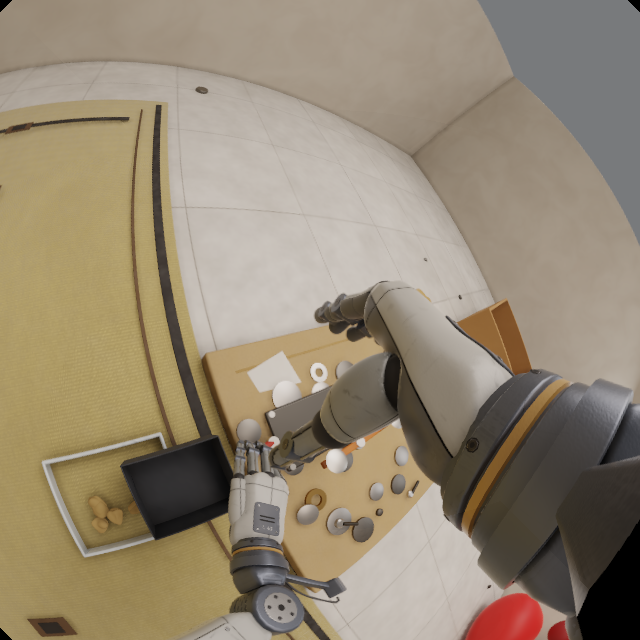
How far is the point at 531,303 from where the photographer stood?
2.132m

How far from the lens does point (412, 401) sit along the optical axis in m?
0.078

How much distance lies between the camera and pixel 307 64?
1.346 metres

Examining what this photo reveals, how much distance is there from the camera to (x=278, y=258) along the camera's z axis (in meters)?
0.894

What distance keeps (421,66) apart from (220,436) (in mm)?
2925

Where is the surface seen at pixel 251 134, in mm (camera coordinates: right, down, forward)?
(-346, -938, 1099)

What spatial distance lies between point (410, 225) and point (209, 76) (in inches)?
69.17

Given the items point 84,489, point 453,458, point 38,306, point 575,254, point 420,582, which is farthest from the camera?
point 575,254

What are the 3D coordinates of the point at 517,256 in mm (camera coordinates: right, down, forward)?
(2023, -650, 2170)

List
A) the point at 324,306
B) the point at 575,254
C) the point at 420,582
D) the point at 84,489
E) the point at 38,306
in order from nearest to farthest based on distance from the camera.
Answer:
the point at 324,306 → the point at 84,489 → the point at 38,306 → the point at 420,582 → the point at 575,254

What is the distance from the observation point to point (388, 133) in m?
2.347

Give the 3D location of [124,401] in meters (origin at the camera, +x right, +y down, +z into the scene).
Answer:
(-0.428, 0.178, 0.458)

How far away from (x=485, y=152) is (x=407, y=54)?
1.385 meters

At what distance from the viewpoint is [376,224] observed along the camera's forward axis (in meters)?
1.412

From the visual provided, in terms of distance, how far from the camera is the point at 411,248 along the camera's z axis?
1.567 metres

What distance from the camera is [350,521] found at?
23.37 inches

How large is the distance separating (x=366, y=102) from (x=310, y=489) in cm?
278.0

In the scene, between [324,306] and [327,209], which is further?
[327,209]

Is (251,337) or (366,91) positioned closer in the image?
(251,337)

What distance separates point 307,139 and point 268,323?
1289mm

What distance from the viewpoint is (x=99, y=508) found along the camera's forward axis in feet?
1.007

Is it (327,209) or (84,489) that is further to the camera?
(327,209)

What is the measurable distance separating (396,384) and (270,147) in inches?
55.22
